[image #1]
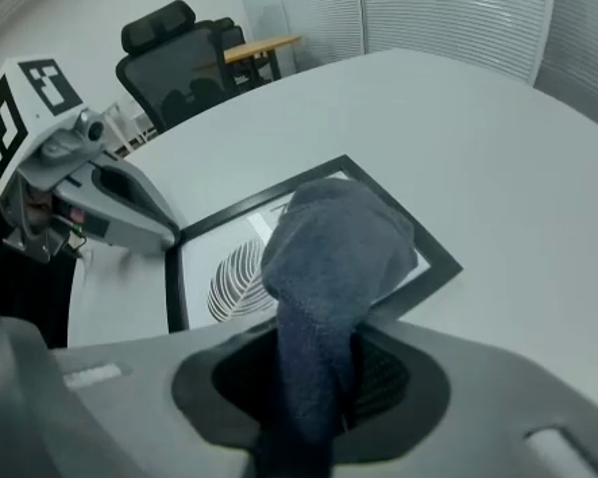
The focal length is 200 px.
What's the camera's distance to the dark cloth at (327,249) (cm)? 9.2 cm
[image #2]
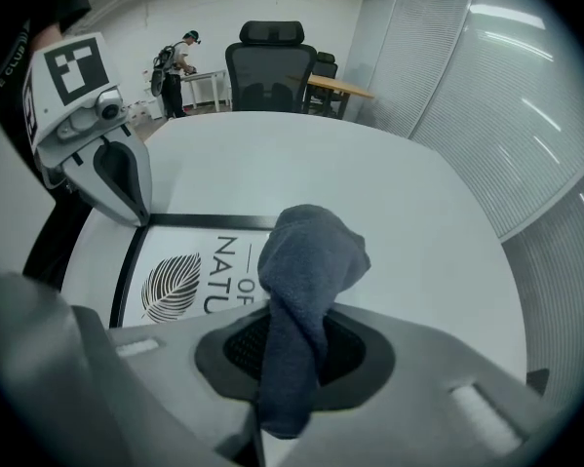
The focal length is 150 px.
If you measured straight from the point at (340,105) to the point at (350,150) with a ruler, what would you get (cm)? 163.5 cm
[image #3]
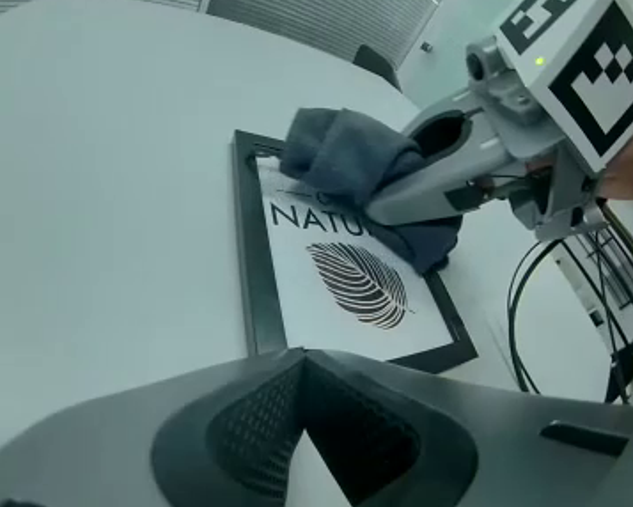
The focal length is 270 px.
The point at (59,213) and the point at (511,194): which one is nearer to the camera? The point at (59,213)
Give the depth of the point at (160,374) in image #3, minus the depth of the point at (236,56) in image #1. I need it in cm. -94.1 cm
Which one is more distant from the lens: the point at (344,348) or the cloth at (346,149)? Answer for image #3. The cloth at (346,149)
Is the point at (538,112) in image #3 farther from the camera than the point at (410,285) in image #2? No
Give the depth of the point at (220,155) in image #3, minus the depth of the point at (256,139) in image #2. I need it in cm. -6.0 cm
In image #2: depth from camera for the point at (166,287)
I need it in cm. 11.1 cm
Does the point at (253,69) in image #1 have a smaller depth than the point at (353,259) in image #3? No
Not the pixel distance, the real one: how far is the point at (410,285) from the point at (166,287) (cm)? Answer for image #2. 25.6 cm
